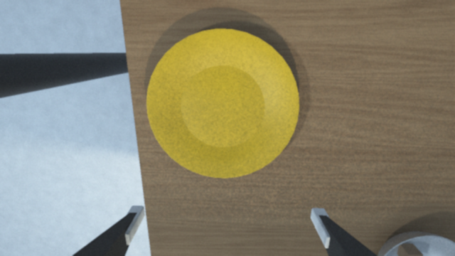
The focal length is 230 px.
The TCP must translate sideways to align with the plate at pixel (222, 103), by 1.0 centimetres left.
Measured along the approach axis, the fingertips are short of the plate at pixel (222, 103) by 25.2 centimetres.
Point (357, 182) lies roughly 37.3 centimetres from the fingertips.
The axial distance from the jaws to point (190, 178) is 25.9 centimetres.
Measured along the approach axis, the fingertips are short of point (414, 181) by 25.1 centimetres.
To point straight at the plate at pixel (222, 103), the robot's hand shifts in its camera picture up.
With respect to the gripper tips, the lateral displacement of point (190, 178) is 7.2 centimetres left.
